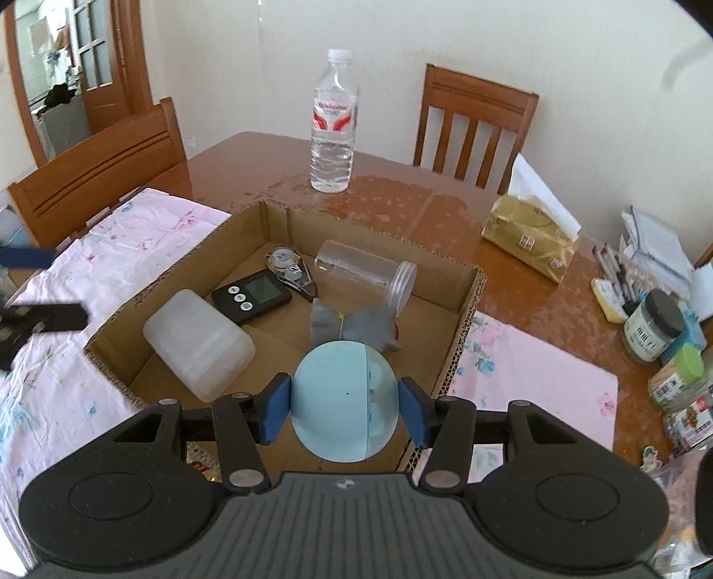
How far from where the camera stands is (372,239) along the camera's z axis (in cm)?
31.6

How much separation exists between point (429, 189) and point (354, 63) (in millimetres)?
864

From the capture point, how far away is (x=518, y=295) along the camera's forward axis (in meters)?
0.366

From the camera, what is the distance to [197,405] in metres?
0.246

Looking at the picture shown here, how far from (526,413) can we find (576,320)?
35.7 centimetres

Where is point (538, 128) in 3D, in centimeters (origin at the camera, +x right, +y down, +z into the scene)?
(65.3, -59.9, 86.3)

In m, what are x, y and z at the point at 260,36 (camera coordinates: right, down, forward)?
(-0.366, -1.155, 1.036)

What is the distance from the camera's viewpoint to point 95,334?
0.212 meters

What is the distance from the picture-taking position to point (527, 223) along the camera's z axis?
37.8cm

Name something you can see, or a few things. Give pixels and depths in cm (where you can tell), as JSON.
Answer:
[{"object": "grey toy animal figures", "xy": [357, 325], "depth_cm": 25.8}, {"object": "frosted white plastic container", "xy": [198, 345], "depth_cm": 23.5}, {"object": "shallow brown cardboard box", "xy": [466, 307]}]

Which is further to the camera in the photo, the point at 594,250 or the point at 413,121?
the point at 413,121

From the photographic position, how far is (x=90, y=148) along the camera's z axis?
0.434 m

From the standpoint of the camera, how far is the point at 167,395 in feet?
0.827

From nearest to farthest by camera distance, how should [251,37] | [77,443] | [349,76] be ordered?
1. [77,443]
2. [349,76]
3. [251,37]

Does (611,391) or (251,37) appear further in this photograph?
(251,37)

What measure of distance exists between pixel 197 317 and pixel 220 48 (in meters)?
1.590

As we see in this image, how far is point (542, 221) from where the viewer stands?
37.1 cm

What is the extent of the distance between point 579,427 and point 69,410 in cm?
50.8
